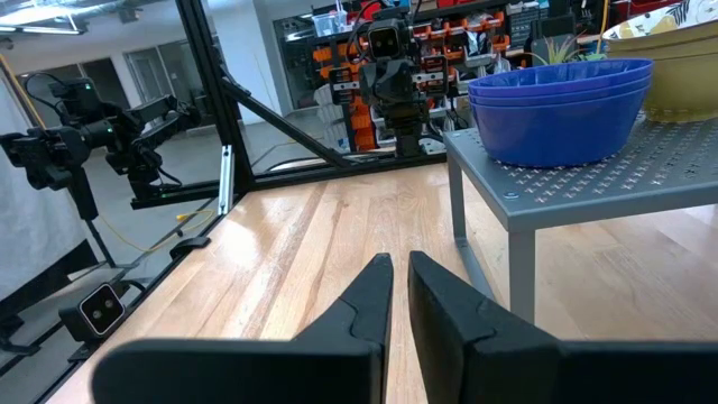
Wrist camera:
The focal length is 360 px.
Tell me the distance from the viewpoint to the point at (670, 264).
Approximately 33.5 cm.
what depth is the point at (506, 27) at
About 214.4 cm.
whether the point at (659, 61) is farther from the viewer than the point at (585, 84)
Yes
How much distance separates the camera from the point at (260, 66)?
Roughly 426.3 cm from the viewpoint.
Which is at less depth: the point at (481, 48) or the point at (217, 236)?
That would be the point at (217, 236).
What distance is there between the point at (670, 264) and the point at (506, 27)?
Roughly 220.0 cm.
